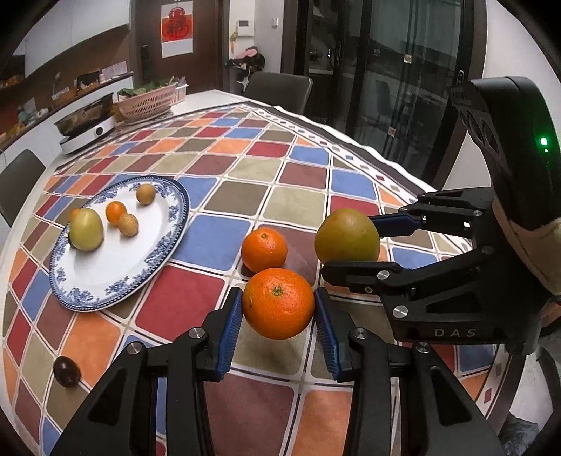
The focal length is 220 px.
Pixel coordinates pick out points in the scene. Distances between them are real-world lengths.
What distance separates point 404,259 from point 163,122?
27.50 inches

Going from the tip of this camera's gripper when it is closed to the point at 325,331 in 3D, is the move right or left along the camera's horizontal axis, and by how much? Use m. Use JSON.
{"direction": "right", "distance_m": 0.022}

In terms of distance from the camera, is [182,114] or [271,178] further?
[182,114]

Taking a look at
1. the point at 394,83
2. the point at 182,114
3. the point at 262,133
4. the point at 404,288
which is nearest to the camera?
the point at 404,288

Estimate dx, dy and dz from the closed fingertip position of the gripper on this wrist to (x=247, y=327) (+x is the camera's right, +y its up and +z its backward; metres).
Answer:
(-0.024, -0.035, -0.026)

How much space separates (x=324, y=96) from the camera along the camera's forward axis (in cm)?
183.5

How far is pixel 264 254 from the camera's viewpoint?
171mm

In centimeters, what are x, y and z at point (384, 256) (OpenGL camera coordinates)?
(11.4, -1.9, -21.1)

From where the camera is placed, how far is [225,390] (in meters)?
0.122

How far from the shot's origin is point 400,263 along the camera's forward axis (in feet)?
0.673

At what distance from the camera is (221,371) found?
0.066m

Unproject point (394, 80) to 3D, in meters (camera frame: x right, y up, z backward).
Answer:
(0.685, 0.933, -0.875)

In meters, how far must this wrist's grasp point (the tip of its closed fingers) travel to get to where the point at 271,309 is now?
0.026

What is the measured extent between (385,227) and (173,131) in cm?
52.9

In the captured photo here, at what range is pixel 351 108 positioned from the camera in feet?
4.068

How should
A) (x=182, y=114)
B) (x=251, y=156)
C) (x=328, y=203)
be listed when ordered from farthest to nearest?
1. (x=182, y=114)
2. (x=251, y=156)
3. (x=328, y=203)

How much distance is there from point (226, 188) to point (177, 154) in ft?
0.550

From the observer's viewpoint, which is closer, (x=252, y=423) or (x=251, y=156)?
(x=252, y=423)

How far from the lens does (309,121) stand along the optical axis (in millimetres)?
501

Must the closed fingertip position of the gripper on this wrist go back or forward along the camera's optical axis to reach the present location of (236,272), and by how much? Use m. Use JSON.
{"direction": "forward", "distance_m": 0.061}

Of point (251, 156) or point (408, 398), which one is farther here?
point (251, 156)

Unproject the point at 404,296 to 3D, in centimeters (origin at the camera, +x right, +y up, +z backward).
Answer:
(6.3, -2.9, -9.2)

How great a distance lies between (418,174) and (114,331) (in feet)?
4.694

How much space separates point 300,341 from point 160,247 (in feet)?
0.509

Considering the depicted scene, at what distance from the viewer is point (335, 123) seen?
4.885ft

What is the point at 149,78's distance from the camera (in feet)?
4.658

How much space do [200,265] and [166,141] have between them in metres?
0.374
